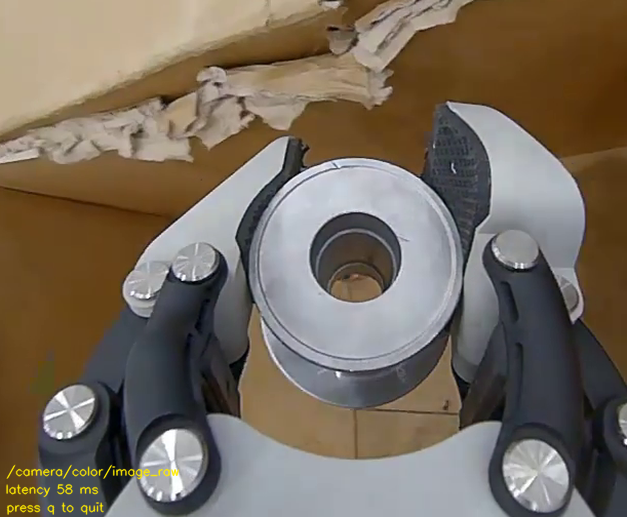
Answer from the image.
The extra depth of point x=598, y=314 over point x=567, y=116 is 33 millimeters.
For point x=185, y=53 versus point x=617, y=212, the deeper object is point x=617, y=212.
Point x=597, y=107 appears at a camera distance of 154 millimeters.
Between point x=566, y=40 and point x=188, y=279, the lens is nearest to point x=188, y=279.
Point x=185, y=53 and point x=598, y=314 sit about 181 millimeters from each other.
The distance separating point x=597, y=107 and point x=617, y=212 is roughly 56 millimeters.
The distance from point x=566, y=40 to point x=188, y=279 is 106 millimeters.
